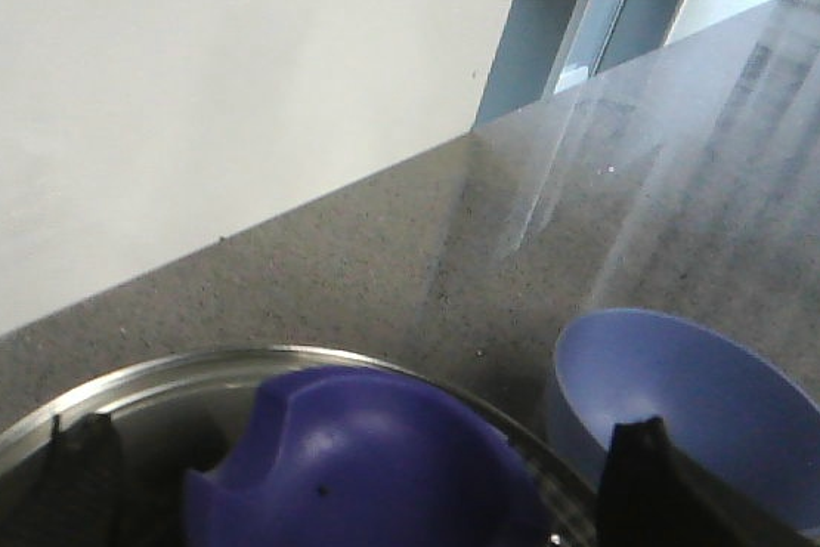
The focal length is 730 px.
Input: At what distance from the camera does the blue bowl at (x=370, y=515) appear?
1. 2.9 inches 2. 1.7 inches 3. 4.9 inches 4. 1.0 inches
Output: 3.
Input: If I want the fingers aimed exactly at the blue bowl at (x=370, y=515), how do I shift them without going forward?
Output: 0.0 inches right, then 0.5 inches down
